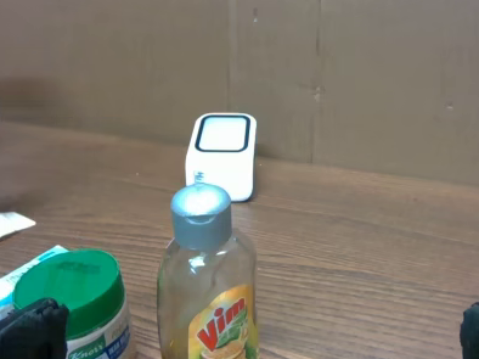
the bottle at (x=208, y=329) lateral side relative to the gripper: Left.
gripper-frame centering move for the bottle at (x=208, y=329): 36 mm to the left; 93 mm down.
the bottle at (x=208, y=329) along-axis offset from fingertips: 87 mm.
